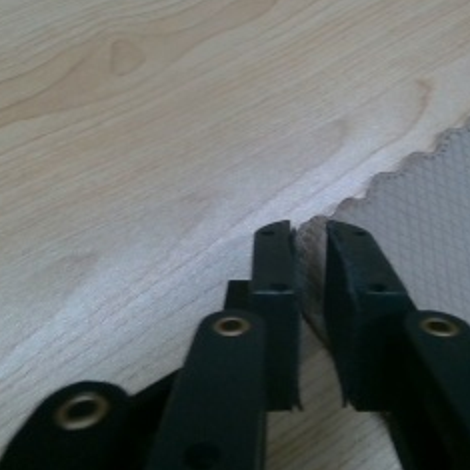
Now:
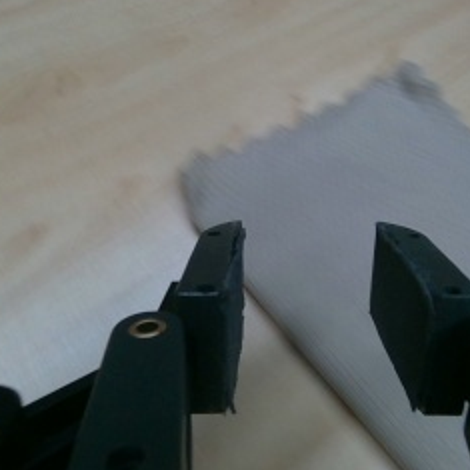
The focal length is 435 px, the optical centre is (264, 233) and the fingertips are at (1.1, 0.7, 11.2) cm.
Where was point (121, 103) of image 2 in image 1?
[192, 86]
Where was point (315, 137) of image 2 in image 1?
[457, 156]
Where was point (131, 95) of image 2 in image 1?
[205, 75]
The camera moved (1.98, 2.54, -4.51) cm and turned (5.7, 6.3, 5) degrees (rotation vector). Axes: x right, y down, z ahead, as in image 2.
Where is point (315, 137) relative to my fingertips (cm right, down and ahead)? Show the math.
Same point in image 1: (457, 156)
Lens distortion: small
Corrected for the turn = (457, 156) rotated by (-5.7, -6.3, -5) degrees = (395, 189)
Disparity in x = 395 - 315 = 80 px
Pixels from centre = 395 - 264 = 131 px
Depth = (focal length * move right - pixels from centre * move ahead) / disparity = (435 * 1.98 - 131 * (-4.51)) / 80 = (861.3 - (-590.81)) / 80 = 1452.11 / 80 = 18.2 cm
Right of the camera = (x - centre x) * depth / focal length = (315 - 264) * 18.2 / 435 = 2.1 cm
Down from the camera = (y - centre y) * depth / focal length = (137 - 233) * 18.2 / 435 = -4.0 cm
From the fingertips = (right, down, depth) - fingertips = (2.1, -4.0, 18.2) - (1.1, 0.7, 11.2) = (1.0, -4.7, 7.0) cm
Between the fingers? no
